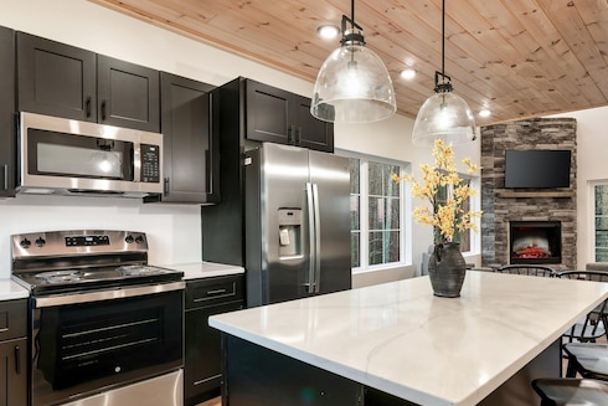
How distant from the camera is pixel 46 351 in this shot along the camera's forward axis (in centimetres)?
209

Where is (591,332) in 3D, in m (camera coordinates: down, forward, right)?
(0.89, 2.56, 1.98)

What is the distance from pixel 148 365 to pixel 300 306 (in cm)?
133

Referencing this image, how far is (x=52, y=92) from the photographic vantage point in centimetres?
245

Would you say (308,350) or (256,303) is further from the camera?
(256,303)

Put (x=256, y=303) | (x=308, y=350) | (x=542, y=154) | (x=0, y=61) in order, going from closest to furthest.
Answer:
(x=308, y=350), (x=0, y=61), (x=256, y=303), (x=542, y=154)

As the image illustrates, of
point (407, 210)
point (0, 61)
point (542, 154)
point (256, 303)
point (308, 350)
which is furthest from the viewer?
point (542, 154)

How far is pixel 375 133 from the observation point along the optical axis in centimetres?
476

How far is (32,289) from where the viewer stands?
2.05 m

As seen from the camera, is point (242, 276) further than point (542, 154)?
No

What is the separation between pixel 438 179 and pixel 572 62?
2.76 meters

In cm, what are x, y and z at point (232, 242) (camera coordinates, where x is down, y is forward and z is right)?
(30, 304, -52)

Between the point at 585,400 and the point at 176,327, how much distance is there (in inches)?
85.5

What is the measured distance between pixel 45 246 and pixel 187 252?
962mm

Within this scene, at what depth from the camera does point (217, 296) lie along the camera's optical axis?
2803 mm

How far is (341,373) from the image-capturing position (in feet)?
3.06

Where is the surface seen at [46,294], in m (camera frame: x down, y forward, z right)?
(0.46, 2.07, -1.26)

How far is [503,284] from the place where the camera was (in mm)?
2100

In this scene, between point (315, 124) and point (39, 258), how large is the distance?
2.19m

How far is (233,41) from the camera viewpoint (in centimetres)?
335

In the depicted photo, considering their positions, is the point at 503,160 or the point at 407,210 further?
the point at 503,160

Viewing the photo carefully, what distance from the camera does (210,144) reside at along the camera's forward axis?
3.14 metres

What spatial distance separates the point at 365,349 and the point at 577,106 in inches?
197
